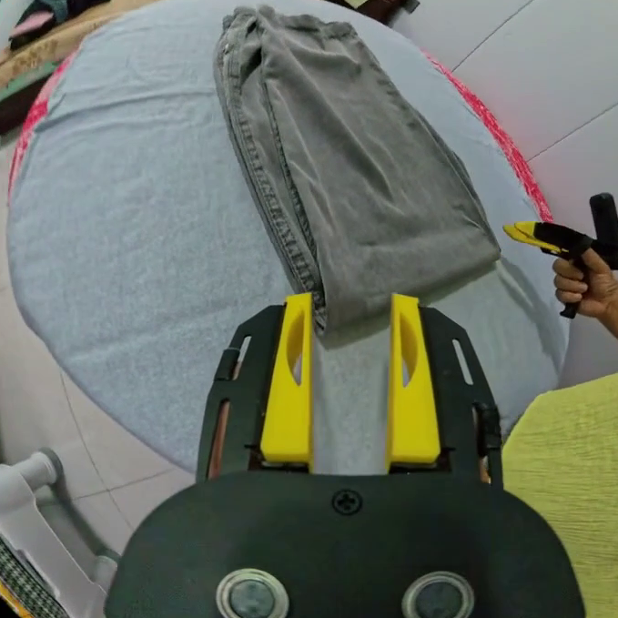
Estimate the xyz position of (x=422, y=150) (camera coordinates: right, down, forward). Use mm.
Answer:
(216, -315, 414)

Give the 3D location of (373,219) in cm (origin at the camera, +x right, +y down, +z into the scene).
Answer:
(8.7, -12.3, 33.1)

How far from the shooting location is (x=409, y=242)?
1.140ft

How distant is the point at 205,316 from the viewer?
9.60 inches

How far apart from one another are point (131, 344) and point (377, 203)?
352 mm

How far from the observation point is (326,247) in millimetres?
253

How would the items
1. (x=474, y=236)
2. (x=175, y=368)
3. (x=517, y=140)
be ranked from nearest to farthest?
(x=175, y=368)
(x=474, y=236)
(x=517, y=140)

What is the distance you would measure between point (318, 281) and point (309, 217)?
6.9 centimetres

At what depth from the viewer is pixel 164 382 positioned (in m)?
0.21

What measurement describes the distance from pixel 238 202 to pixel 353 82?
40.3 cm

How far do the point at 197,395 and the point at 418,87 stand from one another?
38.39 inches

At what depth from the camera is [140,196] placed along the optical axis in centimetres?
24.5

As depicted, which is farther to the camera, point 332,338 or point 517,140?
point 517,140

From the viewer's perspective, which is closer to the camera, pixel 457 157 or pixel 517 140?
pixel 457 157

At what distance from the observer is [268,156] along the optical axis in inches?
11.46

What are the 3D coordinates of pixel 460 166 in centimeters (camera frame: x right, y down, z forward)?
(32.1, -31.3, 43.9)

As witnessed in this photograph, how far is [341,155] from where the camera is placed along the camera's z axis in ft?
1.14

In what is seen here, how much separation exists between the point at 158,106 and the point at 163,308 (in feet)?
1.01

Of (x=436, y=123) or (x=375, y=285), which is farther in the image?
(x=436, y=123)

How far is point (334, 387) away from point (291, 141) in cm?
30.8

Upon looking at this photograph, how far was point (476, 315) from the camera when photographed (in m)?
0.38

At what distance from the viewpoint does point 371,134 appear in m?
0.39

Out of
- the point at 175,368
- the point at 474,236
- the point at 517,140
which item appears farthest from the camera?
the point at 517,140
